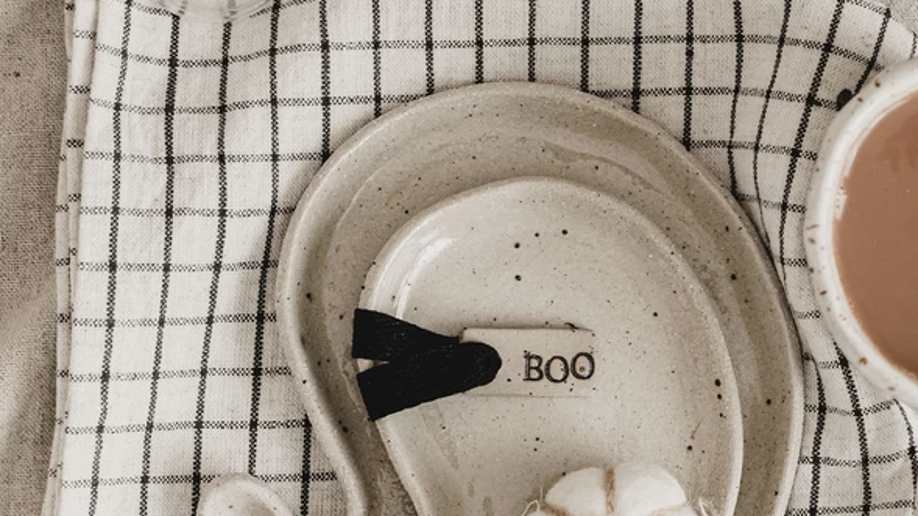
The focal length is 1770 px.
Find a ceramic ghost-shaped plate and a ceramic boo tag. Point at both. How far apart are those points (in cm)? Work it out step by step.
Ceramic ghost-shaped plate: pixel (501, 451), depth ≈ 51.5 cm
Ceramic boo tag: pixel (540, 362), depth ≈ 51.1 cm
Gap across the image ≈ 2.8 cm
Depth gap = 51.5 - 51.1 = 0.4 cm
Distance = sqrt(gap across the image^2 + depth gap^2) = sqrt(2.8^2 + 0.4^2) = 2.8 cm
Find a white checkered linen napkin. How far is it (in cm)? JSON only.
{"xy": [229, 402], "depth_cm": 51.9}
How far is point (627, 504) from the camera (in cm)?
48.3
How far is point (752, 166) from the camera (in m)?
0.51
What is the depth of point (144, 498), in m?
0.52
